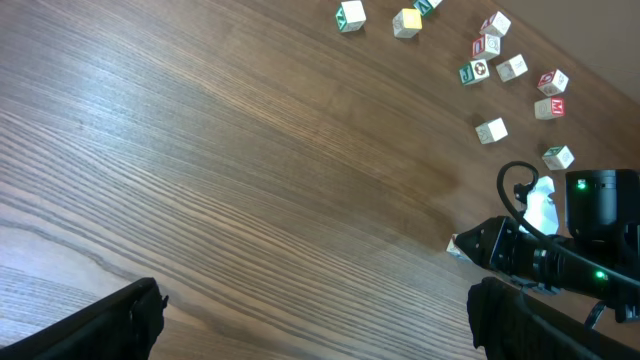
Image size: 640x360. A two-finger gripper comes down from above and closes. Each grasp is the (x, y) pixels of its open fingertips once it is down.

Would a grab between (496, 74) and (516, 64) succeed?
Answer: Yes

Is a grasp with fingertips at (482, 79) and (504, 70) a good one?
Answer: No

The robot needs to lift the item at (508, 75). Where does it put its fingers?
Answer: [[495, 50], [520, 87]]

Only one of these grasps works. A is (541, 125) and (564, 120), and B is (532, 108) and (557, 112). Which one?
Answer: B

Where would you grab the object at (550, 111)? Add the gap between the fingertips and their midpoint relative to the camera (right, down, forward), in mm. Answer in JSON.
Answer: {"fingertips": [[529, 113], [560, 119]], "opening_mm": 71, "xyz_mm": [399, -114, 570]}

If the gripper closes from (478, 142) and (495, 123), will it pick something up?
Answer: Yes

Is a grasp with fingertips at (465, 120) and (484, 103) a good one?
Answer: No

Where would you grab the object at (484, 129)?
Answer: [[480, 119], [494, 143]]

